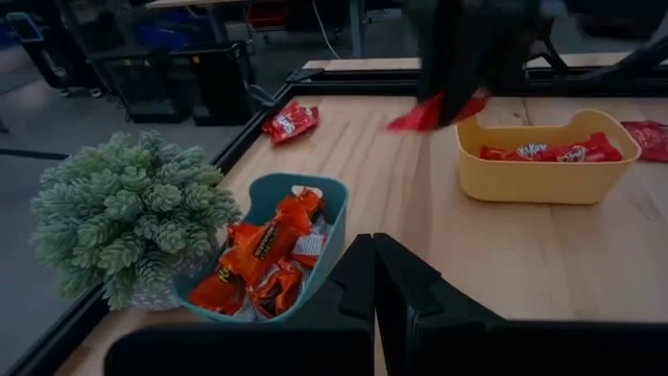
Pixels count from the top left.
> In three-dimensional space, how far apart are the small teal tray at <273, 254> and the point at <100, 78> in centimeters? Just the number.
382.8
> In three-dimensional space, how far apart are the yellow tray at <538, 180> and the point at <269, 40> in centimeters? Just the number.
376.5
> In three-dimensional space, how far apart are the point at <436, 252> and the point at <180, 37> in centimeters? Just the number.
313.9
